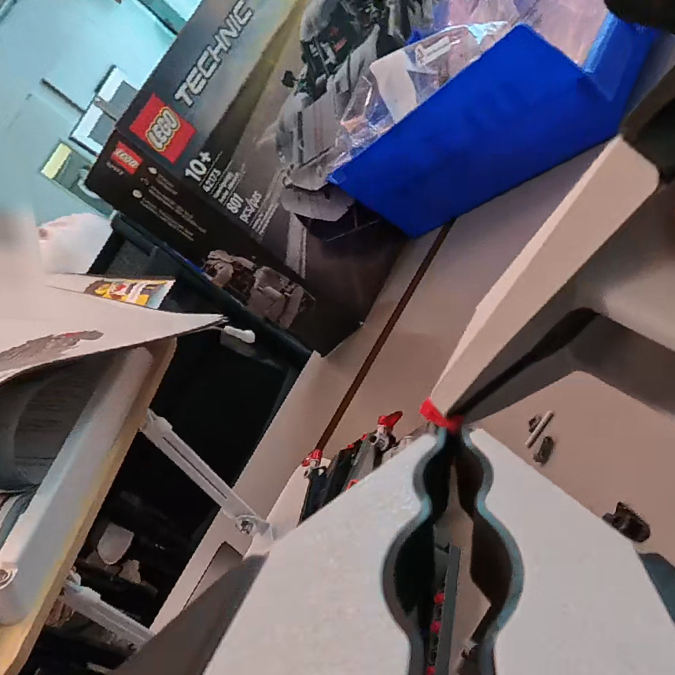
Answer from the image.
- depth at the point at [403, 462]: 11.5 centimeters.
- depth at the point at [231, 147]: 65.6 centimeters.
- depth at the point at [139, 426]: 49.7 centimeters.
- depth at the point at [119, 628]: 40.5 centimeters.
- depth at the point at [281, 566]: 9.0 centimeters.
- depth at the point at [201, 43]: 66.0 centimeters.
